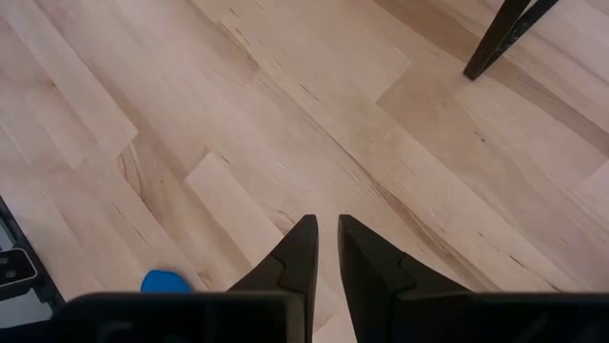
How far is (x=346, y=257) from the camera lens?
0.092 m

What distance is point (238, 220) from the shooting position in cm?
29.3

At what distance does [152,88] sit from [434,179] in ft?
0.984

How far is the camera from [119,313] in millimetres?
35

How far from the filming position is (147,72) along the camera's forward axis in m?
0.336

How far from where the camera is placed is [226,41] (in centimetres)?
31.2

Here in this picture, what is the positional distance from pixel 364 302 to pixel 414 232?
190 millimetres

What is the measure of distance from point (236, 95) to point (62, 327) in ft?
0.945

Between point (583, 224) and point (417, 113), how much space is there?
143 millimetres

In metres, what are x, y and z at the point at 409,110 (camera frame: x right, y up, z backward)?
(0.091, 0.054, -0.259)

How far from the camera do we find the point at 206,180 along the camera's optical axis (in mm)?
306

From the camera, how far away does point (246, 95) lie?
0.988ft

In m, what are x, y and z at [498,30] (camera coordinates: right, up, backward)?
(0.114, 0.084, -0.177)

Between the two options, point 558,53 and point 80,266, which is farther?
point 80,266

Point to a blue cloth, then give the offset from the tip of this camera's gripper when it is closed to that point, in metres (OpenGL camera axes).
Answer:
(164,282), offset (-0.146, -0.087, -0.190)

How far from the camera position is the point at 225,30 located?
31.4cm

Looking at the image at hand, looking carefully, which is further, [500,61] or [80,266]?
[80,266]

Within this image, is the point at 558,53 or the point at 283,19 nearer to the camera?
the point at 558,53
